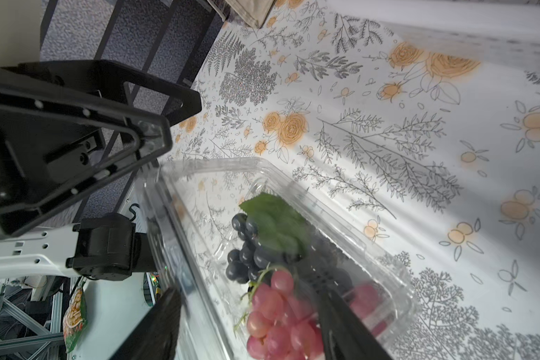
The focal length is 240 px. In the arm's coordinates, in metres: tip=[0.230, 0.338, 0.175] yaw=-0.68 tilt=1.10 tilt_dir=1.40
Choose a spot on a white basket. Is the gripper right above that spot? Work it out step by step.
White basket: at (461, 9)
Spot straight below the gripper: (377, 291)
Offset right in the picture ≈ 0.100 m
Offset up in the picture ≈ 0.128 m
Picture right, in the arm's axes = (cos(yaw), sin(yaw)) = (cos(-0.68), sin(-0.68)) = (0.778, -0.629)
Picture up, in the arm's axes = (-sin(yaw), cos(yaw)) = (0.629, 0.778)
Move = offset right * picture right + offset up * picture up = 0.100 * (0.778, -0.629) + 0.128 * (0.629, 0.778) = (0.158, 0.037) m
Target = tip + move = (0.230, 0.338) + (0.158, 0.037) = (0.388, 0.375) m
Distance to move = sqrt(0.158^2 + 0.037^2) = 0.162 m
Lined up (within 0.02 m)? 0.162 >= 0.02, so no
